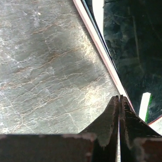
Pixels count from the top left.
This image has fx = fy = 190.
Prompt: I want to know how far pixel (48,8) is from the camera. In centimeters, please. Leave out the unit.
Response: 13.8

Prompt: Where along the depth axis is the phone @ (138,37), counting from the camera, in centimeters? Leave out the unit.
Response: 14.9

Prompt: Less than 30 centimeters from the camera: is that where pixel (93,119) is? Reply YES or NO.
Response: YES.

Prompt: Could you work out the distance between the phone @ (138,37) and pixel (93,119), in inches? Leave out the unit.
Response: 3.4

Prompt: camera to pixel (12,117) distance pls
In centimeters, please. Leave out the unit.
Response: 16.4

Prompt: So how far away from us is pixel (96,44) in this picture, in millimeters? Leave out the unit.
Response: 149

